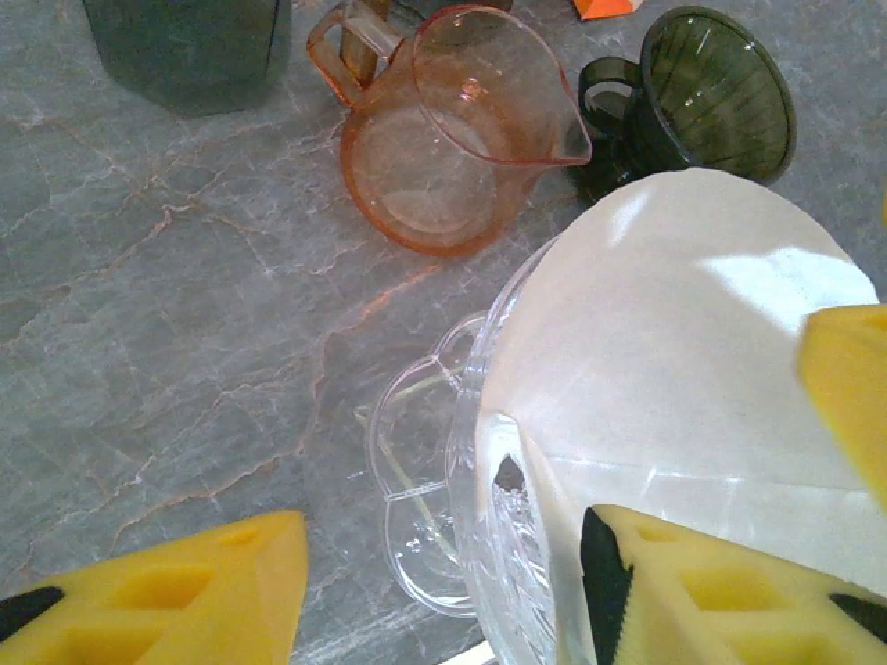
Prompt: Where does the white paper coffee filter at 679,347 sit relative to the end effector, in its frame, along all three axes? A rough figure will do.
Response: 2 in right, 0 in up and 2 in forward

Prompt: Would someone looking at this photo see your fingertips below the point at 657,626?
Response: no

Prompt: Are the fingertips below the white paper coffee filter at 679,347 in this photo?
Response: yes

